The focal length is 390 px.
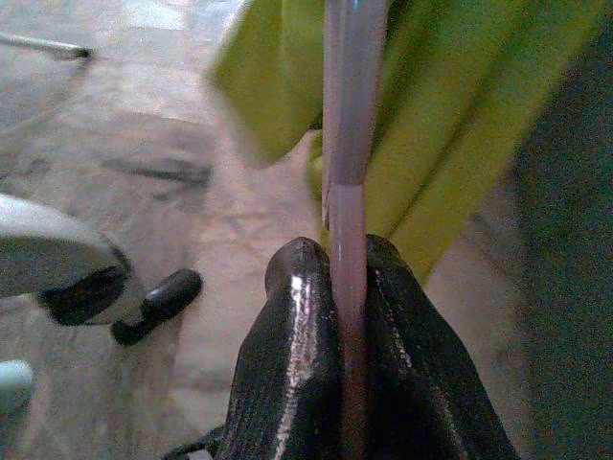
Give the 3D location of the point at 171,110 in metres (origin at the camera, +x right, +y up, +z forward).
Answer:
(-0.311, 0.271, 0.892)

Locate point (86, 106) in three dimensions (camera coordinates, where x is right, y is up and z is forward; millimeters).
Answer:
(-517, 285, 906)

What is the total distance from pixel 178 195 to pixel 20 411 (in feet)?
1.537

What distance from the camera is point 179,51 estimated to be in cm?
95.2

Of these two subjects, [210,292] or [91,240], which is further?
[210,292]

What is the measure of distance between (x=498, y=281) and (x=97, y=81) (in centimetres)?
102.4

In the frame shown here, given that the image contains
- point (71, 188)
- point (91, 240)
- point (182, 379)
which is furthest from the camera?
point (71, 188)

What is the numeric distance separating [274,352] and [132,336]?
0.713m

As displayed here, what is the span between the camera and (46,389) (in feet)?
2.230

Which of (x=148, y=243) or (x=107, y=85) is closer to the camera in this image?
(x=148, y=243)

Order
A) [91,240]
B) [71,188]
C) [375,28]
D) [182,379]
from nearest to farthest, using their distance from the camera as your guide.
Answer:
[375,28] → [91,240] → [182,379] → [71,188]

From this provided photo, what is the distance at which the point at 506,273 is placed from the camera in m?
0.800

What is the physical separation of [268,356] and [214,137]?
85.6cm

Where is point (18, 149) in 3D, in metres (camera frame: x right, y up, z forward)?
(-0.652, 0.179, 0.873)

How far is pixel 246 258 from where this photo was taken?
29.86 inches

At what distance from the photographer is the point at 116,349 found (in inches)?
27.58

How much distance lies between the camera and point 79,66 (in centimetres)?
94.7

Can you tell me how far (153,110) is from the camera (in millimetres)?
893

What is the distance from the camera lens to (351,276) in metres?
0.069

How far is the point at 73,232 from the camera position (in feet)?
1.216

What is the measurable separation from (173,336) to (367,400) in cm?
71.0

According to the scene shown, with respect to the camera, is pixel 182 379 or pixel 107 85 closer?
pixel 182 379

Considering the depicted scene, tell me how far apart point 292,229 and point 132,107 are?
48.8 centimetres
